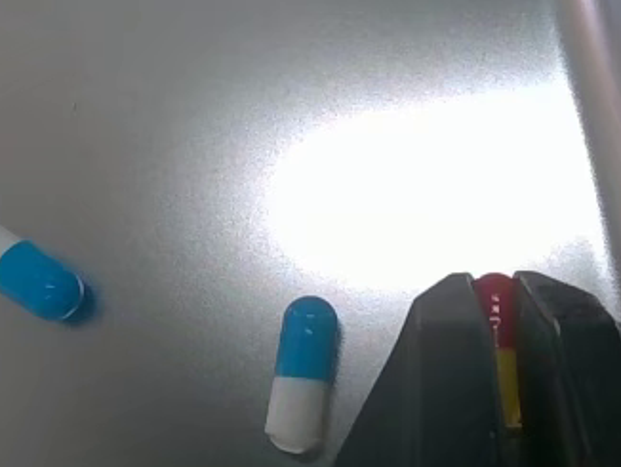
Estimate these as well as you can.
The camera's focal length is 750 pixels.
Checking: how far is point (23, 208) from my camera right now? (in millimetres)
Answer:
124
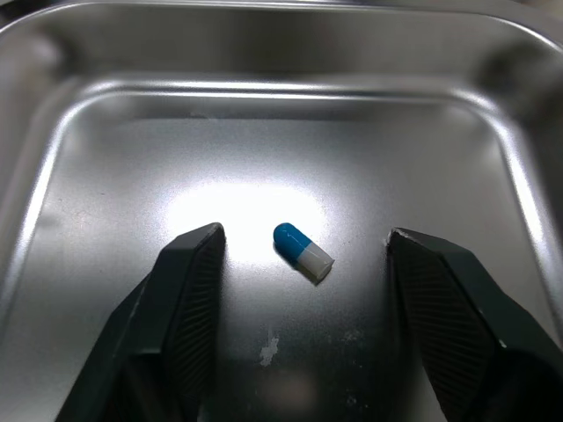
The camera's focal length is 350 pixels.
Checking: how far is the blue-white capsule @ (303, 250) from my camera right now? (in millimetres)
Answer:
101
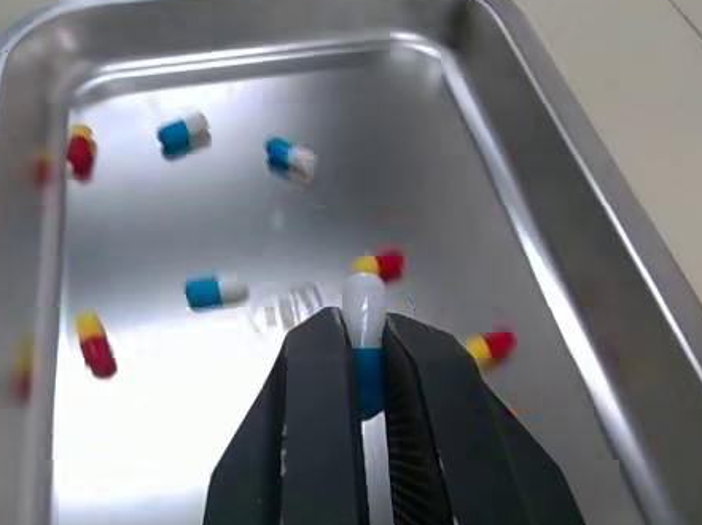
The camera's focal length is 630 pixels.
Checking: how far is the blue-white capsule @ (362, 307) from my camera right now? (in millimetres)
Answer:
101
